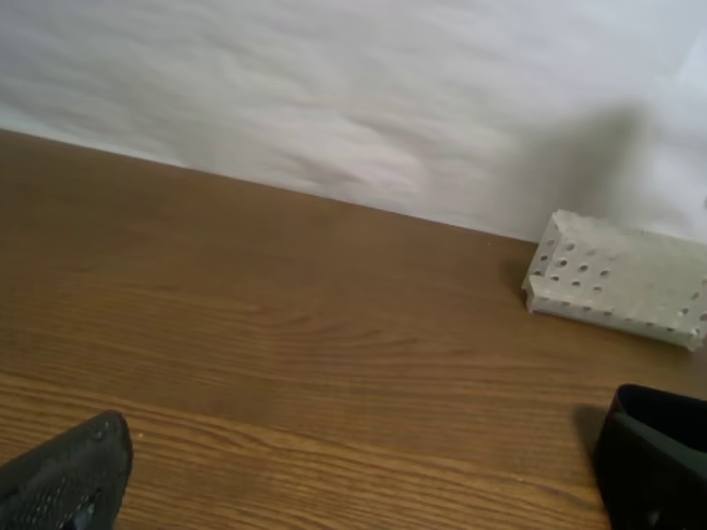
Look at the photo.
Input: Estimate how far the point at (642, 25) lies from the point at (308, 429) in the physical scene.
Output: 544 millimetres.
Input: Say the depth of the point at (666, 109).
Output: 549 millimetres.
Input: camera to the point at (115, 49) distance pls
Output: 574 millimetres.
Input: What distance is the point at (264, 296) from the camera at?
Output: 427 millimetres.
